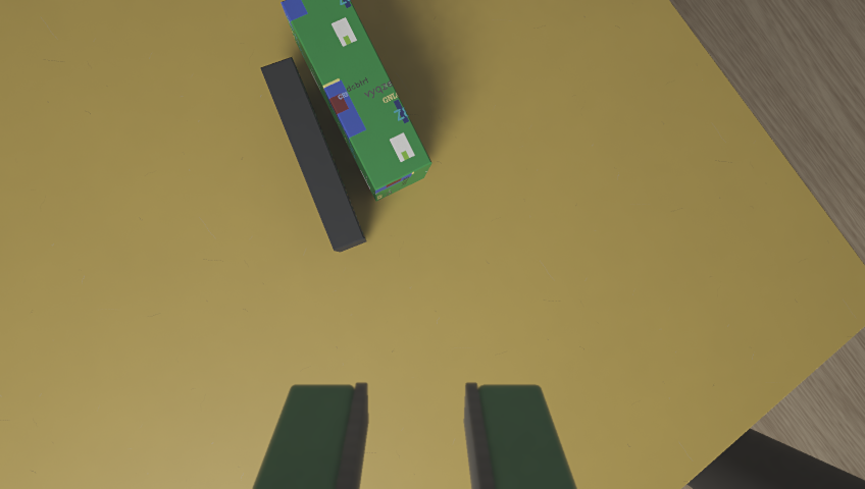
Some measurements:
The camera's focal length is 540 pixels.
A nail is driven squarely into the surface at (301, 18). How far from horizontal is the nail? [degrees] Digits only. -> 90
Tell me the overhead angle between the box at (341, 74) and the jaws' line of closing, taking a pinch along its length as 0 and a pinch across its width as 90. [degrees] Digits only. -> 63
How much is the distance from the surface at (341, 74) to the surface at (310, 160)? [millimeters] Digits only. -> 51
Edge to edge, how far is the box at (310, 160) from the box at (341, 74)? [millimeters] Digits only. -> 8
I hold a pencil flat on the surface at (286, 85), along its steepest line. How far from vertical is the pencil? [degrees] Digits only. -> 90
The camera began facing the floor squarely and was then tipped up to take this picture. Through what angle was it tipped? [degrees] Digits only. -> 6
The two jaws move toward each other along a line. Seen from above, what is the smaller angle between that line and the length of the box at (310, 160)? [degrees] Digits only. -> 68
